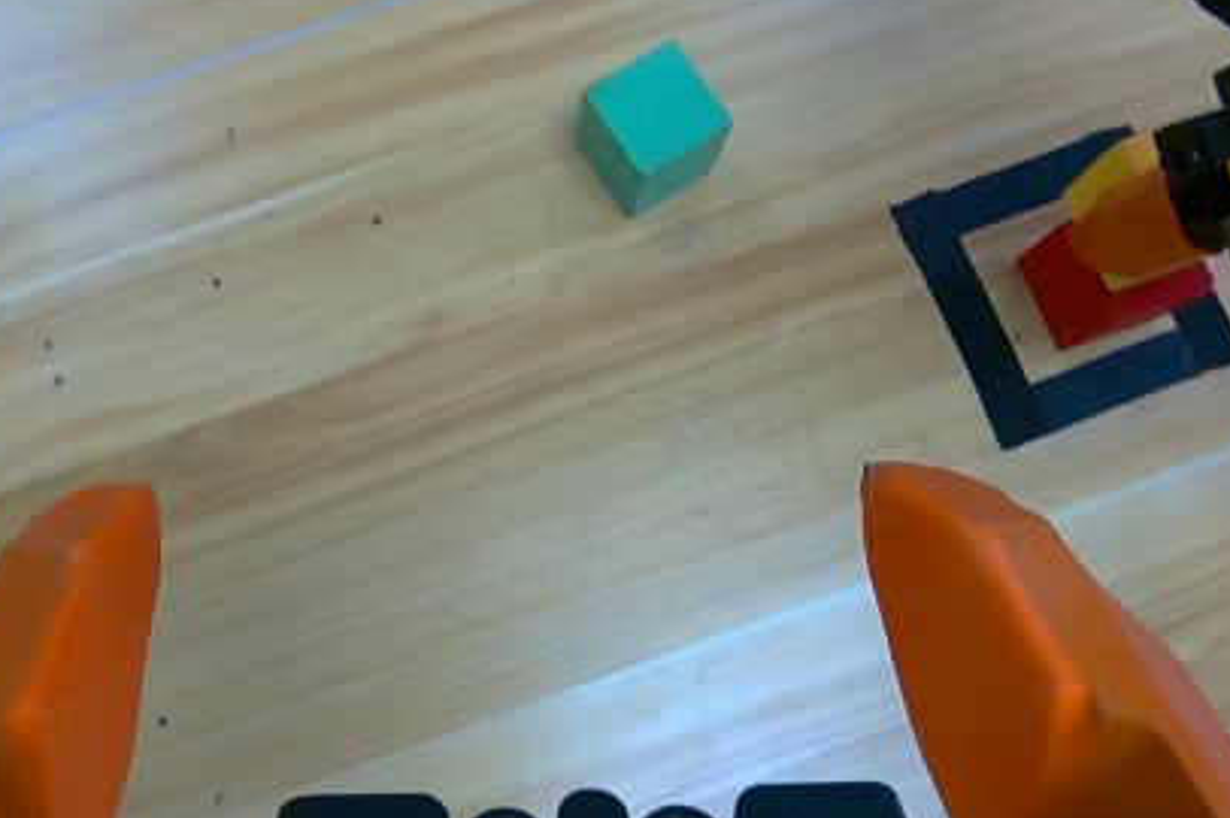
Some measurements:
Range to the red cube at pixel (1095, 295)?
That's 413 mm.

Let me know whether the green cube at pixel (652, 128) exceeds 130 mm in width. (yes/no)
no

Measure how far the red cube at pixel (1095, 295) and the yellow cube at pixel (1101, 177) are from each other.
Roughly 55 mm.

what depth is the yellow cube at pixel (1101, 177) at
Maybe 373 mm.

